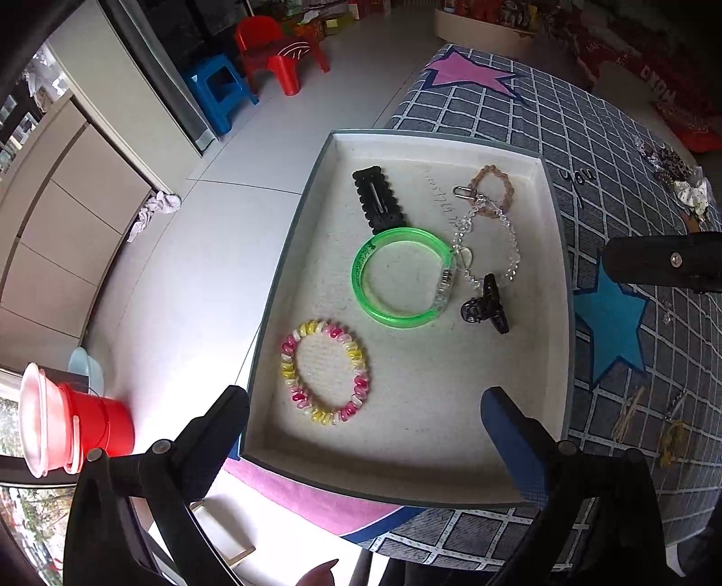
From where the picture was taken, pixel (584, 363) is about 17.3 cm away.
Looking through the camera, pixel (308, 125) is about 111.1 cm away.
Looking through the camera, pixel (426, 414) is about 17.8 cm away.
